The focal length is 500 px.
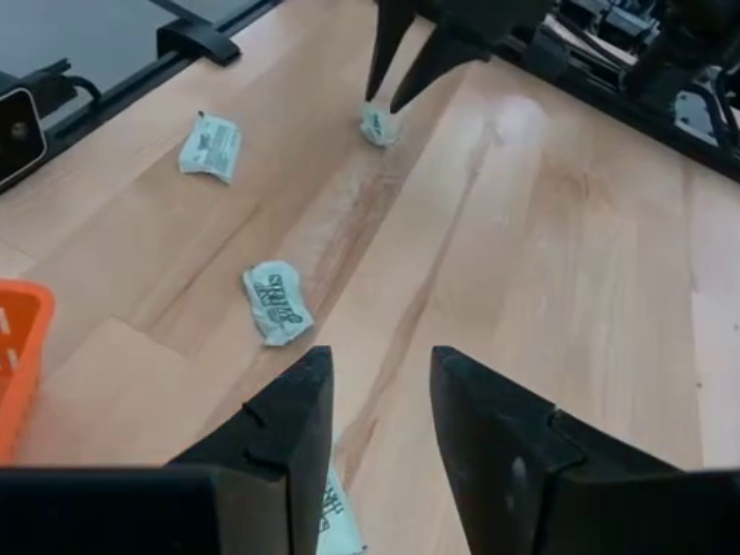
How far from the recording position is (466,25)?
310 mm

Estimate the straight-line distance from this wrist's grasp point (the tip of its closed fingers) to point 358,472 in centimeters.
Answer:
13.7

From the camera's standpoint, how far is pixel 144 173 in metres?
0.286

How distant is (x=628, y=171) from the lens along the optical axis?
0.475 meters

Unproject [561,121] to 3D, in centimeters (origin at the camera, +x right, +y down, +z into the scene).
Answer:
(18.2, -14.9, 49.1)

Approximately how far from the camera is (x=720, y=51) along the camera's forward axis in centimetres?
47.1

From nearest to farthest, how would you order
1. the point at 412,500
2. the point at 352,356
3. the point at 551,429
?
the point at 551,429, the point at 412,500, the point at 352,356

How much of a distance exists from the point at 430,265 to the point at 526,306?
67 mm

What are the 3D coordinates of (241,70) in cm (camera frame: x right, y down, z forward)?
(-9.9, -15.8, 37.6)

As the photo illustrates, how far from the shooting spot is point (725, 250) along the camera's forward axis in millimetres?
450

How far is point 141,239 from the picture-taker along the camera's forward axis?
260 mm

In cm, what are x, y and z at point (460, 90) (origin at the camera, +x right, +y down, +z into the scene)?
(8.1, -17.0, 46.2)

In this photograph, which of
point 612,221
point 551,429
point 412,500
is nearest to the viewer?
point 551,429

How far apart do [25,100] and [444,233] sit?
25.1 centimetres

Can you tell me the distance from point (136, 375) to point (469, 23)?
27.4 centimetres

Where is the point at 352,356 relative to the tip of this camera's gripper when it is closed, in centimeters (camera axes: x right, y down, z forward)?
(-1.2, 2.2, 15.2)

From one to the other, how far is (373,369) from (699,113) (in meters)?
0.473

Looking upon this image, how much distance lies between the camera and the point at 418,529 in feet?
0.728

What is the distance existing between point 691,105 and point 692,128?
2.6cm

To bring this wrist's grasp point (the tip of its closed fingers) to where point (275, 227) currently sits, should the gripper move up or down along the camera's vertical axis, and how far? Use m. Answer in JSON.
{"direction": "up", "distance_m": 0.050}

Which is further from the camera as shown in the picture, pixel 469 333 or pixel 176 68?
pixel 176 68

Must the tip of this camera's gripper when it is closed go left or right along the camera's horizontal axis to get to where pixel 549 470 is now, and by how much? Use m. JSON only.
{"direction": "right", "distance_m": 0.019}

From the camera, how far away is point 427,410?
25.9 centimetres

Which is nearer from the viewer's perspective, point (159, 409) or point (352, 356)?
point (159, 409)

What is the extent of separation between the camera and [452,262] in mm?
329

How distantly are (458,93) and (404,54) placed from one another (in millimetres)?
62

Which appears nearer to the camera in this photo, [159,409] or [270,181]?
[159,409]
